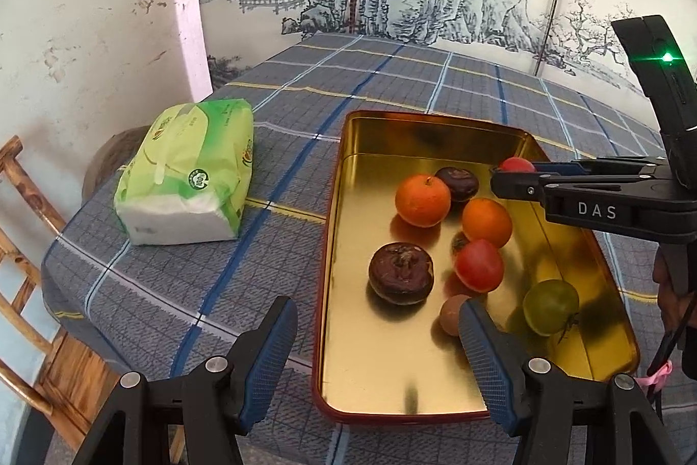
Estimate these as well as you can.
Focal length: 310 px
Sweeping your eyes across the image from right to left, which do you reach first, the green fruit at pixel x=552, y=301 or the dark brown round fruit at pixel x=402, y=274?
The green fruit

If you traced a finger across the picture starting from its left side, would it hit the dark brown round fruit at pixel x=402, y=274 after the green fruit at pixel x=552, y=301?
No

To group a napkin with the orange at pixel x=487, y=218, which side of the photo, left or right, should it be placed on?
Right

